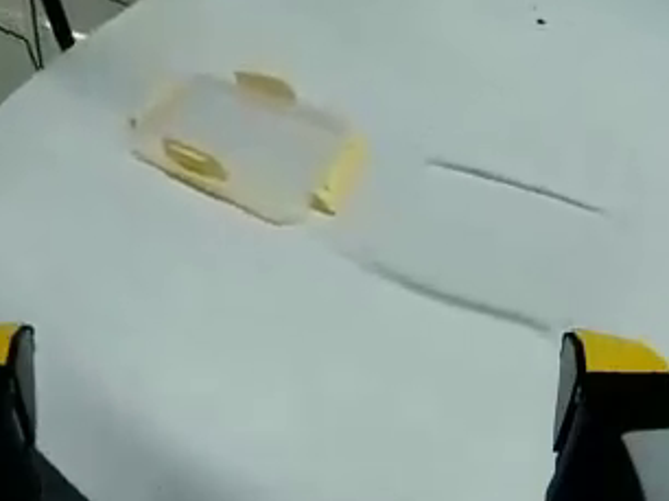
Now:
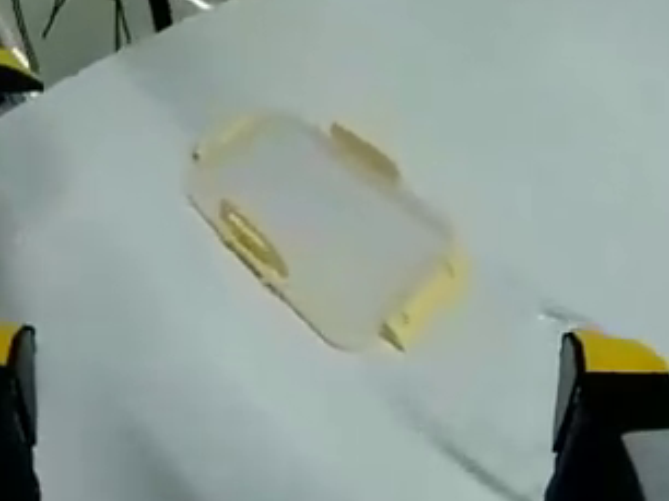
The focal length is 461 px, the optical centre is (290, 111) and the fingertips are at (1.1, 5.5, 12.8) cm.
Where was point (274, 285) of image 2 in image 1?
[215, 192]
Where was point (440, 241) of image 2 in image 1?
[344, 137]
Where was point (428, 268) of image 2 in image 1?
[338, 154]
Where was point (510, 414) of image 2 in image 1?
[431, 240]
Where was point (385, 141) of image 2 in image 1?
[282, 72]
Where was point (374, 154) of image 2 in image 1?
[273, 83]
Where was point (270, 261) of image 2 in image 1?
[210, 172]
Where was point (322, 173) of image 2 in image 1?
[237, 109]
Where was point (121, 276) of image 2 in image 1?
[92, 220]
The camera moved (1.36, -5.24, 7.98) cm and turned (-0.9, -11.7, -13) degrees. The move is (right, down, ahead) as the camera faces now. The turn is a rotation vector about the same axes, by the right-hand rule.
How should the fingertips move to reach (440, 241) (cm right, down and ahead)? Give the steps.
Match in image 1: (344, 137)
Lens distortion: too large to triangulate
Estimated depth ≈ 27.2 cm
Right of the camera ≈ 9.4 cm
Down from the camera ≈ 8.2 cm
From the fingertips = (right, down, depth) − fingertips = (9.4, 8.2, 27.2) − (1.1, 5.5, 12.8) = (8.3, 2.7, 14.4) cm
Would closing now pinch that exact spot? no
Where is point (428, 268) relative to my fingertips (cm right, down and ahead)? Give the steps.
Match in image 1: (338, 154)
Lens distortion: too large to triangulate
Estimated depth ≈ 25.6 cm
Right of the camera ≈ 8.3 cm
Down from the camera ≈ 9.4 cm
From the fingertips = (right, down, depth) − fingertips = (8.3, 9.4, 25.6) − (1.1, 5.5, 12.8) = (7.2, 3.9, 12.8) cm
Would closing now pinch that exact spot? no
